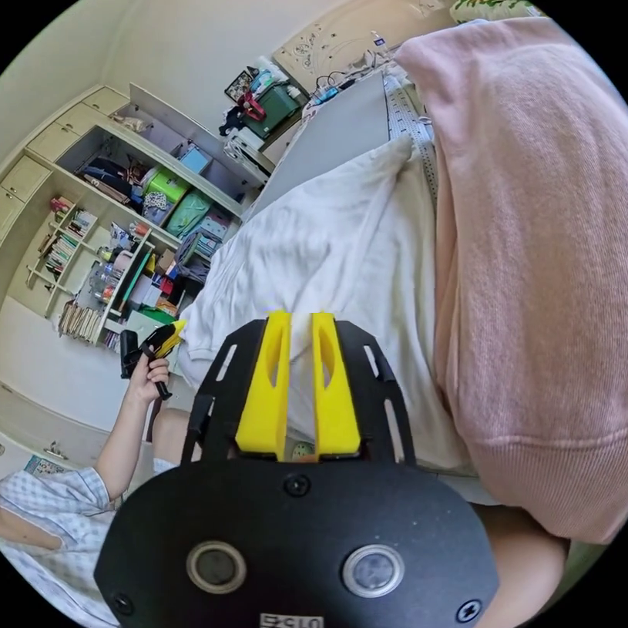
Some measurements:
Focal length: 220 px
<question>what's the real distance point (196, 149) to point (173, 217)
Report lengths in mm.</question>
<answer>About 1312 mm.</answer>
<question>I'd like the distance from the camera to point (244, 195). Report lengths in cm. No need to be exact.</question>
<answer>About 353 cm.</answer>
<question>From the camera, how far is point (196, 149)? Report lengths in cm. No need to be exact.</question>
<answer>About 265 cm.</answer>
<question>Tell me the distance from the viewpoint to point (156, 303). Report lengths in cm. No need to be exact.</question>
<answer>About 261 cm.</answer>
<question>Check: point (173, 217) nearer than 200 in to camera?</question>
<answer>Yes.</answer>
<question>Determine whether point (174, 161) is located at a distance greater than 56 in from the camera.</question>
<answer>Yes.</answer>
